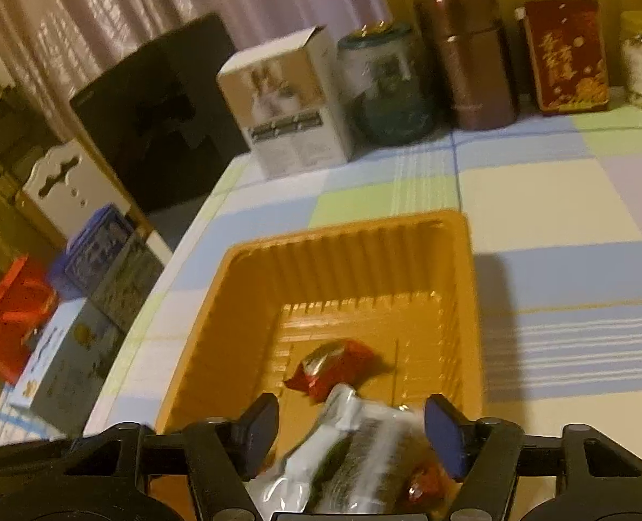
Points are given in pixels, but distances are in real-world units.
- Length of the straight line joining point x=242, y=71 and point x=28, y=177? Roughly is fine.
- Around 72 in.
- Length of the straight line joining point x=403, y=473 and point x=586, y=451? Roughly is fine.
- Around 6 in.
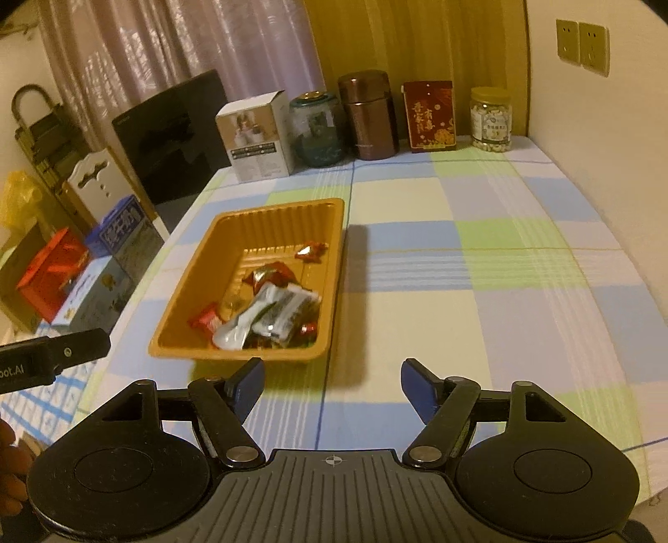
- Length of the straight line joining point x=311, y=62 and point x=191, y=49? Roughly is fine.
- Around 26 in.
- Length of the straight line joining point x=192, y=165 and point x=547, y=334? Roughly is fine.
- Around 40 in.
